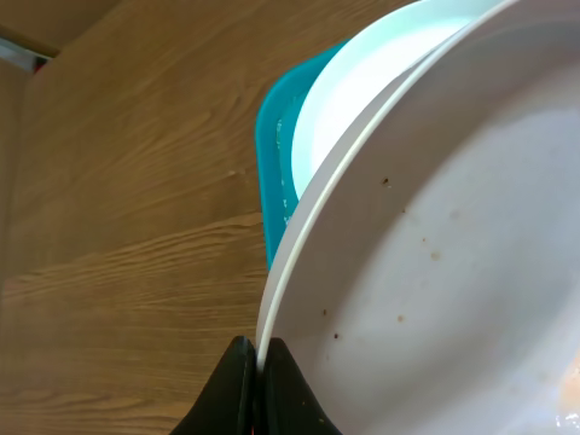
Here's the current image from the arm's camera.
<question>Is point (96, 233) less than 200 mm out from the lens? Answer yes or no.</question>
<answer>No</answer>
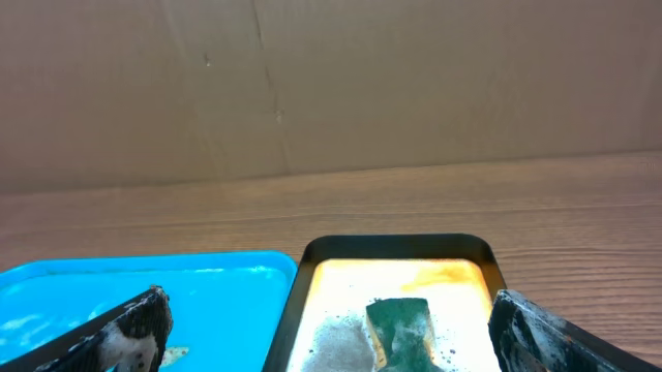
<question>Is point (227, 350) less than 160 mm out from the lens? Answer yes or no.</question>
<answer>No</answer>
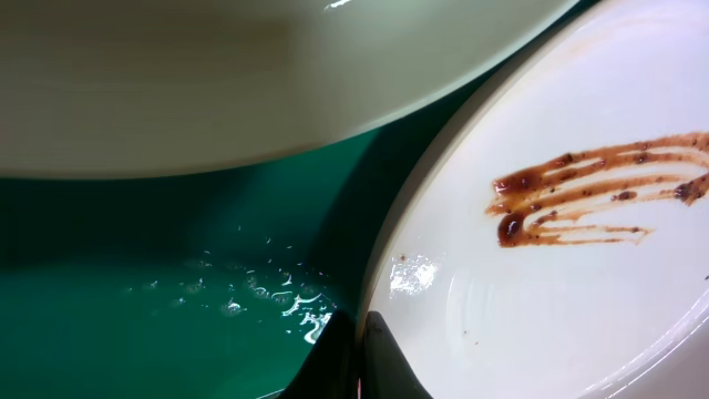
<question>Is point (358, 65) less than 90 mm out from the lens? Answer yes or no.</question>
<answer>Yes</answer>
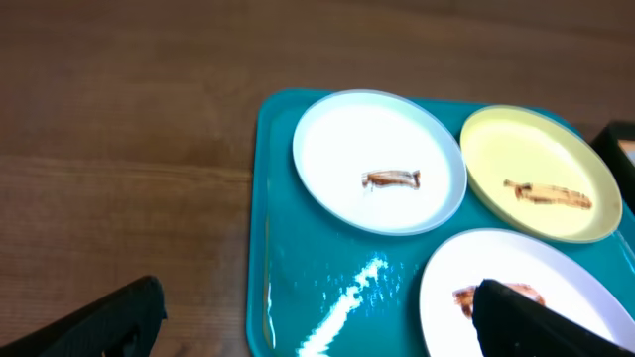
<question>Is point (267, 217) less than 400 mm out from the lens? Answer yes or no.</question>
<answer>Yes</answer>
